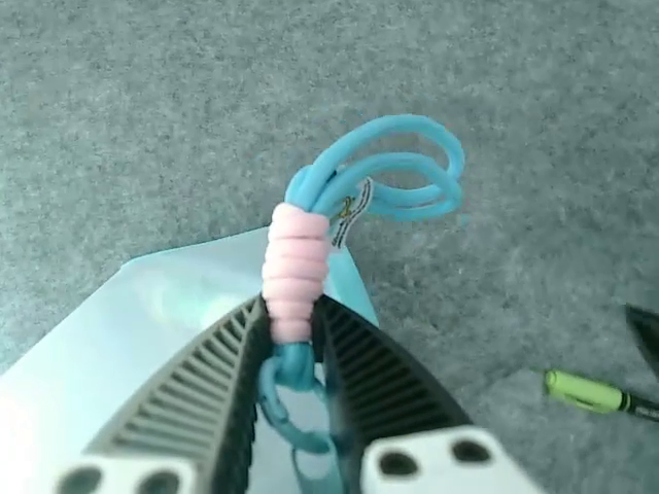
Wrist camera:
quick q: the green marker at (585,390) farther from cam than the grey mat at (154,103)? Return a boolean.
false
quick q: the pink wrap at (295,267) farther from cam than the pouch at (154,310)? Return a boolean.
false
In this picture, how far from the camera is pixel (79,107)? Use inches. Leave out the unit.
11.9
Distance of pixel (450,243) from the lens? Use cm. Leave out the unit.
28.3
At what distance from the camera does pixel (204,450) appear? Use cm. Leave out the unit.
7.8
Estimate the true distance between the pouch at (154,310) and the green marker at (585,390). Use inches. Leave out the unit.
9.7
